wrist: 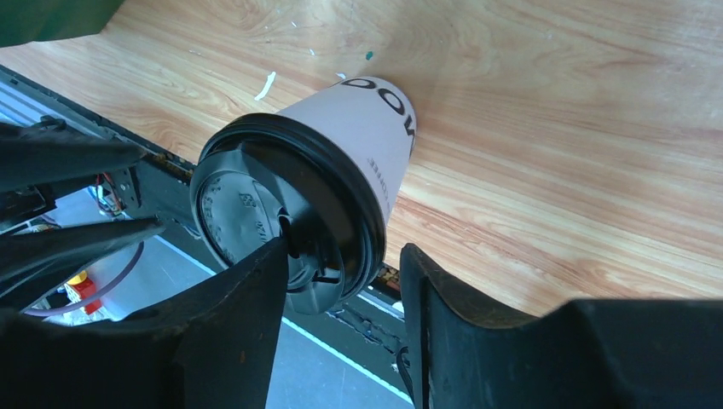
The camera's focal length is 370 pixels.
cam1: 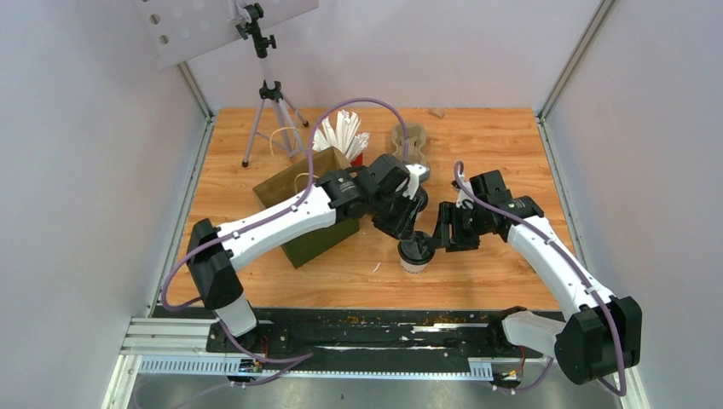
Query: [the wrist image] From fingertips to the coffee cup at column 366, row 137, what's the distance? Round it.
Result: 5 cm
